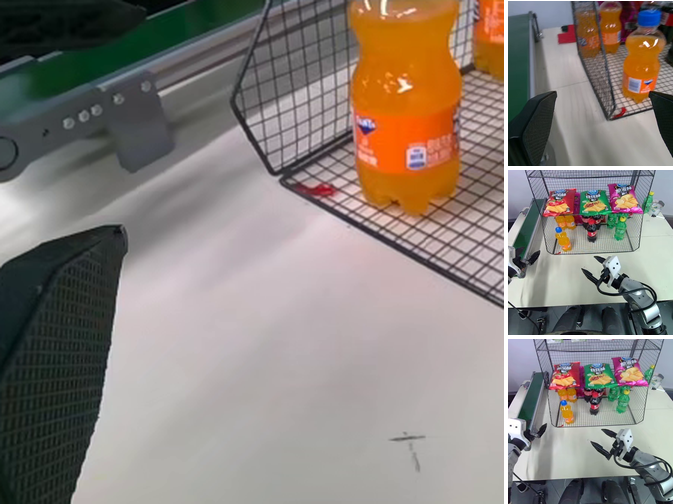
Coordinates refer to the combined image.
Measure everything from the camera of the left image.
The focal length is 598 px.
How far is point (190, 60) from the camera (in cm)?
45.1
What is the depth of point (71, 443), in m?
0.08
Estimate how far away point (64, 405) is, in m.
0.07
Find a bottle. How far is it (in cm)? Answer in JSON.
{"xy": [405, 82], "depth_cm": 31.1}
